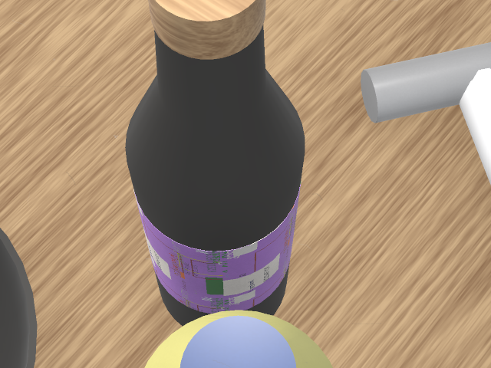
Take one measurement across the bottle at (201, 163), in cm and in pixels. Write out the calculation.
Real span ≈ 5.7 cm
Endpoints: (127, 163), (303, 163)
Span in pixels = 303 - 127 = 176 px
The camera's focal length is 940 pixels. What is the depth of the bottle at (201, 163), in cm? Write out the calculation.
Depth = focal length × real span / span in pixels = 940 × 5.7 / 176 = 30.4 cm
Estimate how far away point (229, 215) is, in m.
0.30
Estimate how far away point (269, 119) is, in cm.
28.3
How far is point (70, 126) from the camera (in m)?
0.47
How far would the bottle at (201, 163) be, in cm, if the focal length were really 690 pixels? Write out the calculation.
Depth = focal length × real span / span in pixels = 690 × 5.7 / 176 = 22.3 cm
